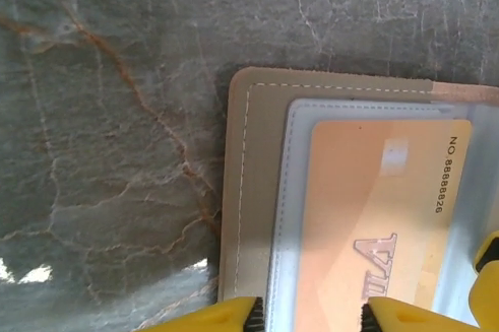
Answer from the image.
The Euclidean distance from the gripper fingertips to the olive-tan card holder at (x=251, y=187) is 3.4cm.
